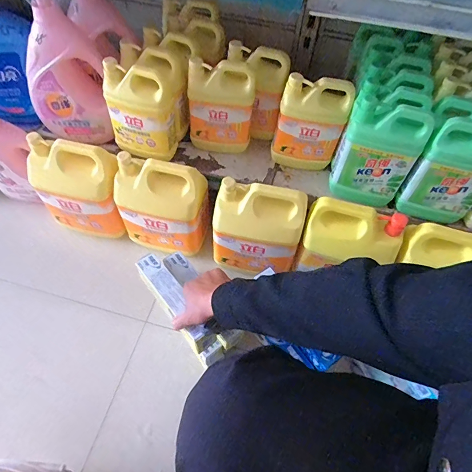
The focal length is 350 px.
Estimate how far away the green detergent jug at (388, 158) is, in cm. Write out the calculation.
Endpoints: (403, 104), (361, 204)
Physical size ≈ 22.7 cm
Apparent size = sqrt((403 - 361)^2 + (204 - 104)^2) = 108 px
Depth = focal length * physical size / apparent size = 350 * 22.7 / 108 = 73.6 cm
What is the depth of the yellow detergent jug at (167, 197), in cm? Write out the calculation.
Endpoints: (163, 161), (163, 252)
Physical size ≈ 21.3 cm
Apparent size = 252 - 161 = 91 px
Depth = focal length * physical size / apparent size = 350 * 21.3 / 91 = 81.9 cm
